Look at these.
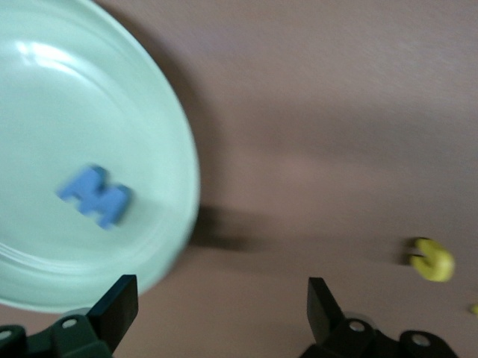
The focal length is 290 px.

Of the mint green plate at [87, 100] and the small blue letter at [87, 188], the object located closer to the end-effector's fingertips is the small blue letter.
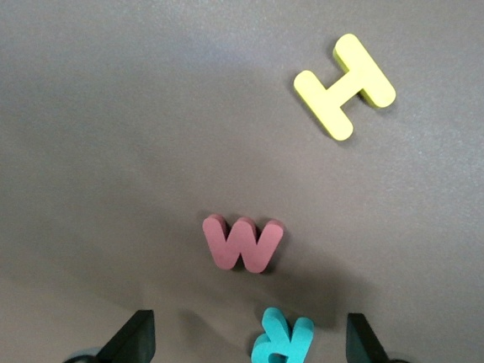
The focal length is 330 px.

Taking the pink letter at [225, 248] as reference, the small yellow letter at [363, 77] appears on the right side in the photo.
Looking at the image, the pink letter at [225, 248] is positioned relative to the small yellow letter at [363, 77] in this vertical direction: down.
